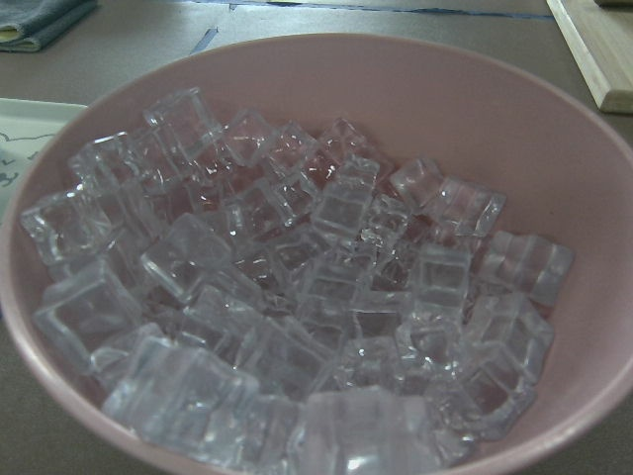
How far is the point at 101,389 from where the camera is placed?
10.8cm

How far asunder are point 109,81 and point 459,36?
1.064 ft

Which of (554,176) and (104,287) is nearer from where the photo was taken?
(104,287)

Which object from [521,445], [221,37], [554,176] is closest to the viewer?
[521,445]

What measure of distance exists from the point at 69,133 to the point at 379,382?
0.460ft

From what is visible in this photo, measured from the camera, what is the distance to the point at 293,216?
0.677ft

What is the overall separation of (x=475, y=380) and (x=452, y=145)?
0.117m

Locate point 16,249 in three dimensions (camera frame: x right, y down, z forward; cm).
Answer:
(-8.4, 0.3, 12.8)

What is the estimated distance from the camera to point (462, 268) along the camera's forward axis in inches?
7.14

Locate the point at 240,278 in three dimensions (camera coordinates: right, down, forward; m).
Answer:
(-0.028, 0.014, 0.169)

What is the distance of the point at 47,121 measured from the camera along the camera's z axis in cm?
34.6

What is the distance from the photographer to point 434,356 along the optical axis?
15.5 centimetres

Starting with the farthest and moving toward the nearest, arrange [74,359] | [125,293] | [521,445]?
1. [125,293]
2. [74,359]
3. [521,445]

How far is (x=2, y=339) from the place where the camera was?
21.7 cm

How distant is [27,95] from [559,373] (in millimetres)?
422

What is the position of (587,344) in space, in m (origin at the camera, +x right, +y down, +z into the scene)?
(0.083, 0.032, 0.140)

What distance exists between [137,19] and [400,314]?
0.461m

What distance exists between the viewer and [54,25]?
0.448 m

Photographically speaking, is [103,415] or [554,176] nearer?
[103,415]

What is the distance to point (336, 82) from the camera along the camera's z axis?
0.748 ft

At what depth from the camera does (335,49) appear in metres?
0.221

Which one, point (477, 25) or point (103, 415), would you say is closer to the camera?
point (103, 415)

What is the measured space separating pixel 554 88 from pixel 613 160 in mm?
42
